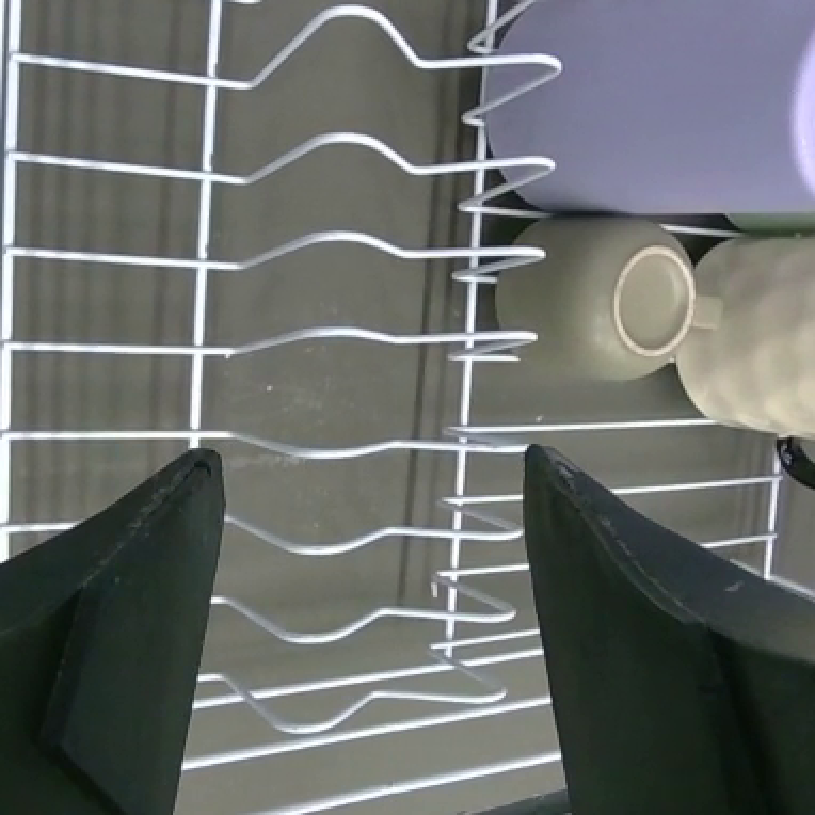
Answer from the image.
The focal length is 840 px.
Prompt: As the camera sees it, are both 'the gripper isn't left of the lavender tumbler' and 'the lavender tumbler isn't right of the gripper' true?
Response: no

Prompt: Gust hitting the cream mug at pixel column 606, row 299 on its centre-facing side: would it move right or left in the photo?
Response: right

